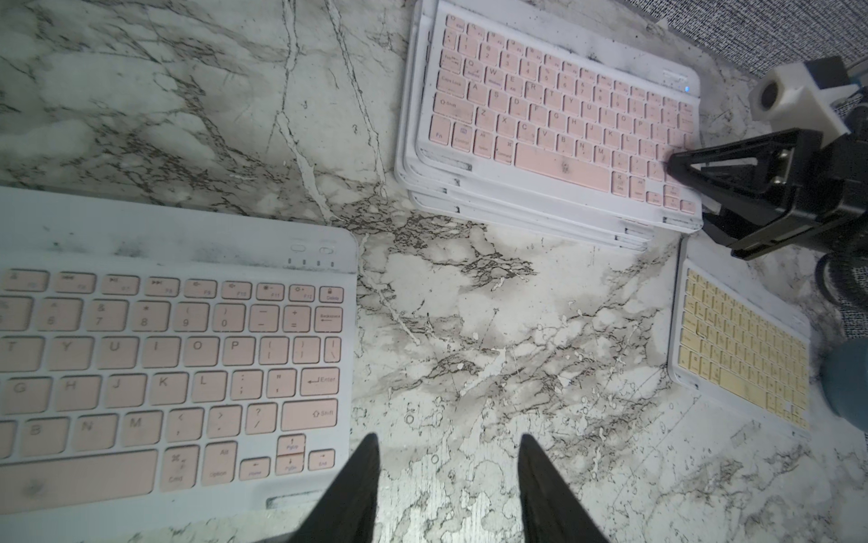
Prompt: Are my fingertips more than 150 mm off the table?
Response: No

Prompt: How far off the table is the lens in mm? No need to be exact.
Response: 200

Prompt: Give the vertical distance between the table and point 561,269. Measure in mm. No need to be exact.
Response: 0

